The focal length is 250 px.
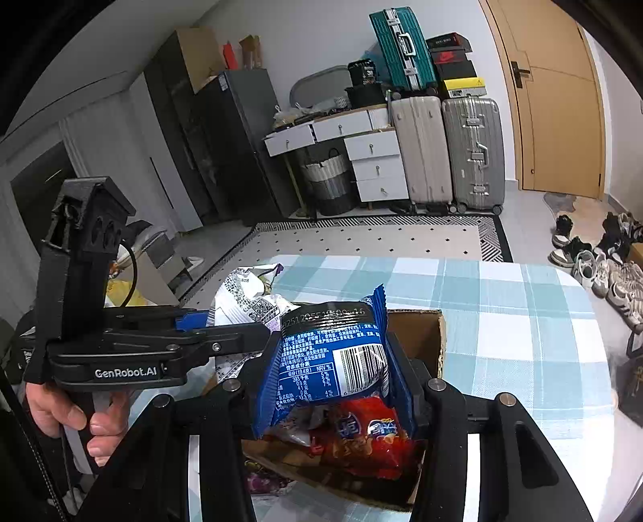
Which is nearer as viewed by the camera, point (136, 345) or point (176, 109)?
point (136, 345)

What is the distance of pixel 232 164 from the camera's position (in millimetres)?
2160

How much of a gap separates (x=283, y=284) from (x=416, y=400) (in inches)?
18.49

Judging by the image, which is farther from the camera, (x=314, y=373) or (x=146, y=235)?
(x=146, y=235)

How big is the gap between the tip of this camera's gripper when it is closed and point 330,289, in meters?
0.336

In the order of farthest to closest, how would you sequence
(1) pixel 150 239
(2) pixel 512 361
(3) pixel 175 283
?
(3) pixel 175 283 → (1) pixel 150 239 → (2) pixel 512 361

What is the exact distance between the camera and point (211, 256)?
7.096ft

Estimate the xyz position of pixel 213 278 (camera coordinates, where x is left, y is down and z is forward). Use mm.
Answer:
(917, -9, 1783)

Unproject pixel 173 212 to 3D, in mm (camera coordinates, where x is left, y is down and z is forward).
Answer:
(2463, -1053, 3207)

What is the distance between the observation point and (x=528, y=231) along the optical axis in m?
1.186

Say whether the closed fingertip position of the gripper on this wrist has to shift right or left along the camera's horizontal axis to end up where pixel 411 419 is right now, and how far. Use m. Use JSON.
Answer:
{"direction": "right", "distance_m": 0.024}

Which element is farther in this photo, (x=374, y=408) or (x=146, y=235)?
(x=146, y=235)

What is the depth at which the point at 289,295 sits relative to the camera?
486mm

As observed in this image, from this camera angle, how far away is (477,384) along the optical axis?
229 millimetres

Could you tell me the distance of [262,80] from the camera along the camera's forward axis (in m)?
1.823

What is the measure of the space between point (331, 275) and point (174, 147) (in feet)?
10.657

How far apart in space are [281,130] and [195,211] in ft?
6.228

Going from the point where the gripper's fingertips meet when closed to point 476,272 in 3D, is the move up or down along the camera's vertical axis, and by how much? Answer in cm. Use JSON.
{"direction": "up", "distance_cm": 4.7}

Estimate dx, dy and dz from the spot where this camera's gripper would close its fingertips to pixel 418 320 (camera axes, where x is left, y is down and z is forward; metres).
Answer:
(-0.082, 0.002, 0.092)

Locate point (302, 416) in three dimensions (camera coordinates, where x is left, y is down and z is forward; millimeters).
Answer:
(25, 126, 199)

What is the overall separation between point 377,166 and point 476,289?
5.075 feet

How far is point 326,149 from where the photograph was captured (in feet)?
6.861

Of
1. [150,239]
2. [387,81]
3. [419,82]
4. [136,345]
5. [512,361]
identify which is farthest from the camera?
[150,239]

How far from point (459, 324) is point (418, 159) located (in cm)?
153.3

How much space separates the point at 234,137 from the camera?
1912 mm

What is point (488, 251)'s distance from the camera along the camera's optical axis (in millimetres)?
1128

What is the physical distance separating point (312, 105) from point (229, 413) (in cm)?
255.5
